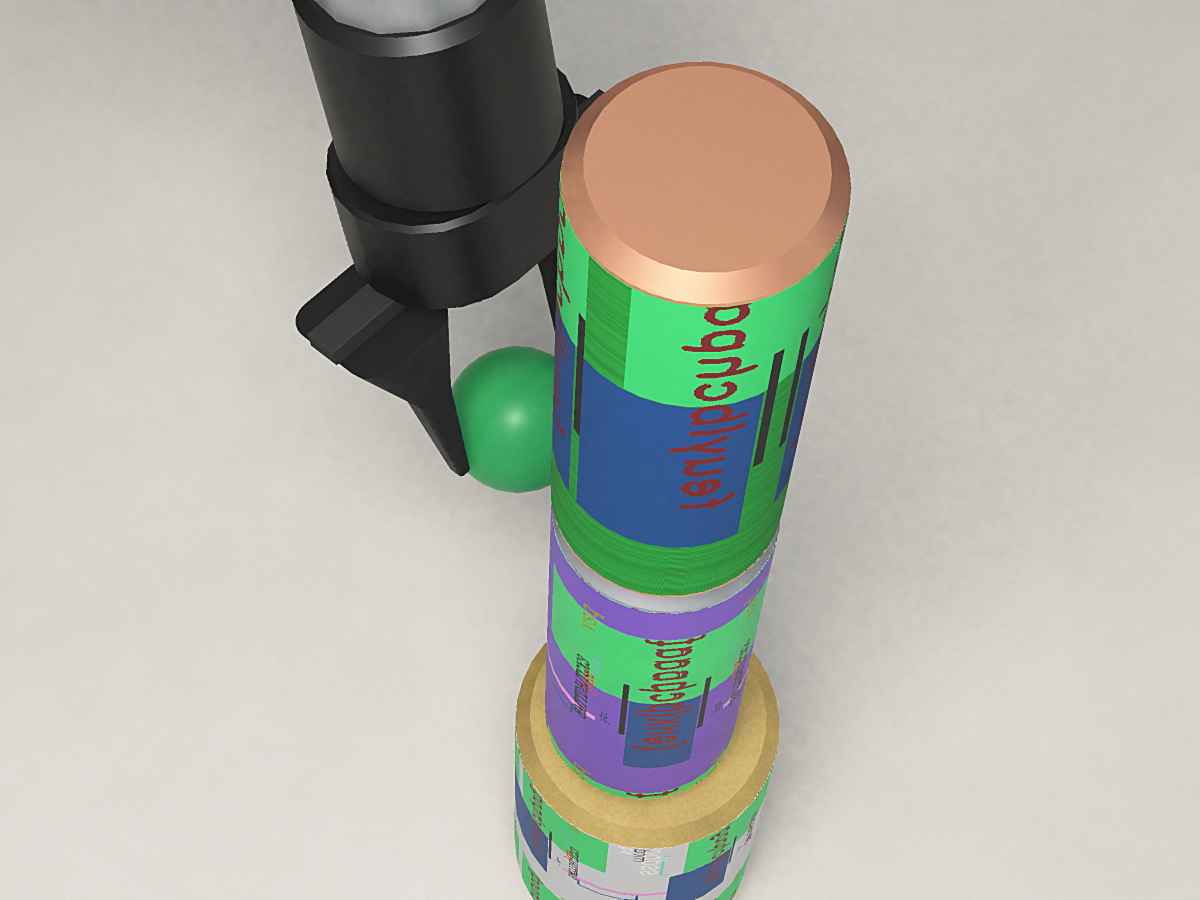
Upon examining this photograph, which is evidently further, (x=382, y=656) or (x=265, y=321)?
(x=265, y=321)

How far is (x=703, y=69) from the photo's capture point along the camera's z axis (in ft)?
1.469

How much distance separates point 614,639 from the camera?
0.568 metres

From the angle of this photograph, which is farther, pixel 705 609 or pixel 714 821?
pixel 714 821

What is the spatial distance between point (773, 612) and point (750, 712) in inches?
5.40

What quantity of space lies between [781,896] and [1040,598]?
13.8cm

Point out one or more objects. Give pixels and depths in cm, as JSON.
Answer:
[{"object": "ball", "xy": [508, 418], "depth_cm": 68.6}]

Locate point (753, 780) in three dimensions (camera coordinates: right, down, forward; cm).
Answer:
(4.2, 9.1, 66.8)

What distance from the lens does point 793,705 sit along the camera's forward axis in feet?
2.611

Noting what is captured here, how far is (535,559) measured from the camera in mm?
817

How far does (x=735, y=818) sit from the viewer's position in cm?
66.7

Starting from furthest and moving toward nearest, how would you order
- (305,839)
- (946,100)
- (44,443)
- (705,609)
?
(946,100), (44,443), (305,839), (705,609)

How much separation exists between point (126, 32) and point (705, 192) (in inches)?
20.85

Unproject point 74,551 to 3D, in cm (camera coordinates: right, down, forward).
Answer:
(-17.6, 3.4, 81.3)

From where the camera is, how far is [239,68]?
908 mm

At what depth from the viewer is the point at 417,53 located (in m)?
0.543

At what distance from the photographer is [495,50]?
1.810ft

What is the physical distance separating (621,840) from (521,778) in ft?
0.130
